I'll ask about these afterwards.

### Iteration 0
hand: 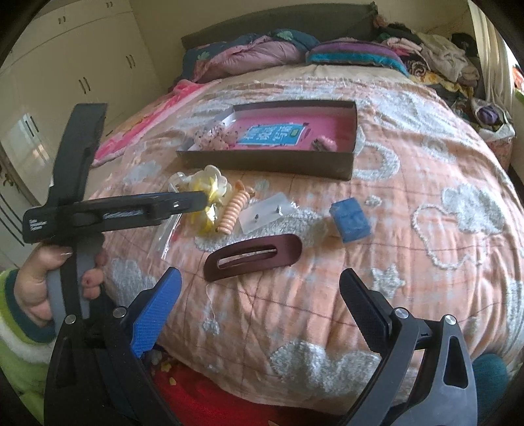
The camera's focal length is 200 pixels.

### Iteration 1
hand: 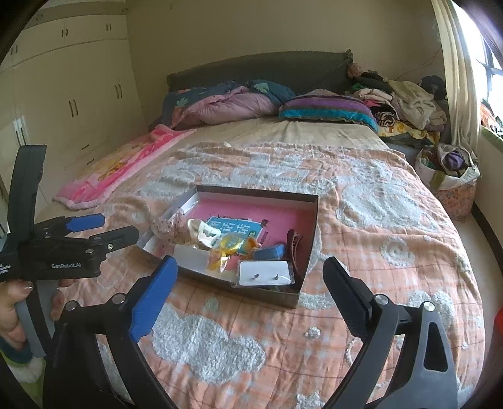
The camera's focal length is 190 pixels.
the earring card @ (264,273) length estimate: 7 cm.
